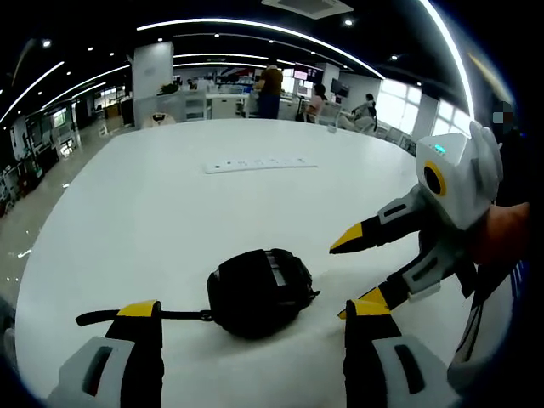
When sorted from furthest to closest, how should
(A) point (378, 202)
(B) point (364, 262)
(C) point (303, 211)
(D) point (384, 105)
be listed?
(D) point (384, 105) > (A) point (378, 202) > (C) point (303, 211) > (B) point (364, 262)

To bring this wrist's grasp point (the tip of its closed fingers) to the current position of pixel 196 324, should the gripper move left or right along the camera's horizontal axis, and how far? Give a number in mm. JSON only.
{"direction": "left", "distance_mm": 71}

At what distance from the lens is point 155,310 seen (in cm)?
7.7

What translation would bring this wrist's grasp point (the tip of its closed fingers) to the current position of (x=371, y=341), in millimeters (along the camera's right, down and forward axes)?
(47, -1, -59)

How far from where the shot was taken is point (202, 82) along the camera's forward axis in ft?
14.047

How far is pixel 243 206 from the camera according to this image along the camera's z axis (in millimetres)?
304

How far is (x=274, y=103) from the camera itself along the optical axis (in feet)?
8.319

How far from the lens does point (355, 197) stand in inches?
14.78

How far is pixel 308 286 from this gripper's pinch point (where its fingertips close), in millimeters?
45

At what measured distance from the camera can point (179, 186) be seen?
0.330m

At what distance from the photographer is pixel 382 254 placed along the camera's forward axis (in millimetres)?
251

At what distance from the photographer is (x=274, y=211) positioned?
30.4cm

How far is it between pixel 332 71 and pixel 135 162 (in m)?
7.342

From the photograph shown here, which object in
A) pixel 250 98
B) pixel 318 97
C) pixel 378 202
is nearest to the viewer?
pixel 378 202

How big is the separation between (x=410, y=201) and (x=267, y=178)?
11.70 inches

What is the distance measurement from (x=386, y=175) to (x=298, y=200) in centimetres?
46.3

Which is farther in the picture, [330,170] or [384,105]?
[384,105]

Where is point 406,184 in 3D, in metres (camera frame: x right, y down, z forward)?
(0.569, -0.123, 0.531)

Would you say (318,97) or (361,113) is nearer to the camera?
(318,97)

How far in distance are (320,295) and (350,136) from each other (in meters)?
1.099

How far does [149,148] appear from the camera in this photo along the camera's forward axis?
48.7 centimetres

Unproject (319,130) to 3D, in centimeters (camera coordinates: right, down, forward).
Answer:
(32.4, -48.3, 89.9)

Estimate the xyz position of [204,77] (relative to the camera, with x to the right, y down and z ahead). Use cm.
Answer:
(-190.4, -459.9, 447.0)

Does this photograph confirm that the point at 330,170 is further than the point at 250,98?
No

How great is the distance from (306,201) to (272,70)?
114.51 inches

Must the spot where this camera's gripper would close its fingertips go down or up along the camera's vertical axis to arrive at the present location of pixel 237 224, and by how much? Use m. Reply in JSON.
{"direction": "up", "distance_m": 0.045}

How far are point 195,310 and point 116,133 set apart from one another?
16.077 ft
